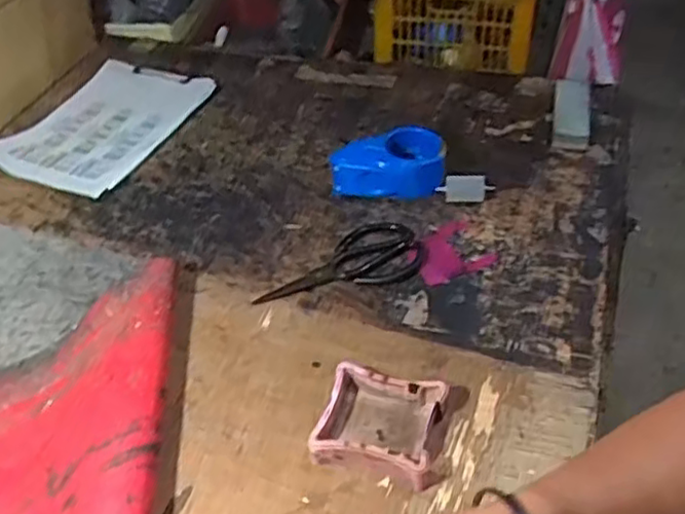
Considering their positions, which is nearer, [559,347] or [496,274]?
[559,347]

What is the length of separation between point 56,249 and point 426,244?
0.482 metres

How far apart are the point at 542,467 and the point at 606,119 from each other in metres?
0.608

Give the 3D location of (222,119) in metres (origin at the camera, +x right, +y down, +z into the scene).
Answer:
(-0.189, -0.216, 1.096)

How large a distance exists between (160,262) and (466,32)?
27.09 inches

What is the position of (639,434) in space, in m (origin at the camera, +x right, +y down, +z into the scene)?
(0.157, 0.094, 0.364)

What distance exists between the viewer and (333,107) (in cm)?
107.9

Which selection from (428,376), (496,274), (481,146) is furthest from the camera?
(481,146)

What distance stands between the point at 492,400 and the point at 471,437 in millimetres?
53

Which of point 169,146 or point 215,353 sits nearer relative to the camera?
point 215,353

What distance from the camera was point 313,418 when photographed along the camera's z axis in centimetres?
73.0

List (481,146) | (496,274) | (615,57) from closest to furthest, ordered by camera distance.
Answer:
(496,274) < (481,146) < (615,57)

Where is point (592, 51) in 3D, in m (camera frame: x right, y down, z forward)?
(0.418, -0.343, 1.152)

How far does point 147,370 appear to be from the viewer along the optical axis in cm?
72.8

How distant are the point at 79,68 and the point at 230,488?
2.721ft

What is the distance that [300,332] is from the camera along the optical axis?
0.809 metres

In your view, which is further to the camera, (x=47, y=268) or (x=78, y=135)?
(x=78, y=135)

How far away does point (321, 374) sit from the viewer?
2.516ft

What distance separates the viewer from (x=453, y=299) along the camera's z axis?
2.743ft

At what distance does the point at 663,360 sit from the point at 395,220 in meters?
1.167

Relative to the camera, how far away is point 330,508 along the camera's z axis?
658 millimetres

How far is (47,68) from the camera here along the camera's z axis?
115.0 centimetres

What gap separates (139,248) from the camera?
36.28 inches
